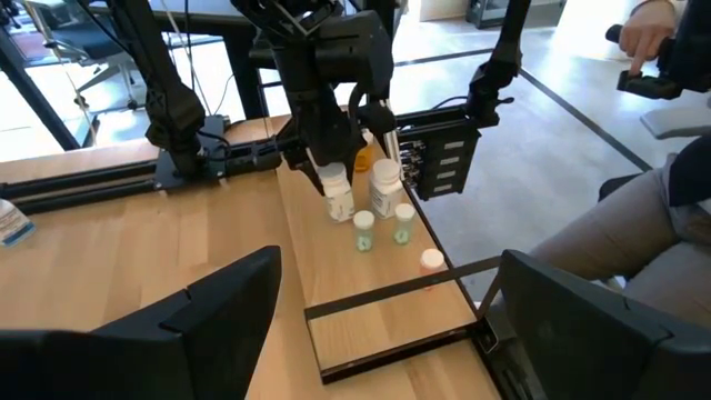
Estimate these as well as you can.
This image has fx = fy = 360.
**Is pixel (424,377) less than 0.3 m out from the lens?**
Nope

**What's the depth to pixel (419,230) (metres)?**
0.537 m

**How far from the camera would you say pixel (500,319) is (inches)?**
16.8 in

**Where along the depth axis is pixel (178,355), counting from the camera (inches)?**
2.2 in

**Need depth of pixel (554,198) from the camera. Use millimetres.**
1740 mm

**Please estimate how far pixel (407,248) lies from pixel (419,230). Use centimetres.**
3.9 cm

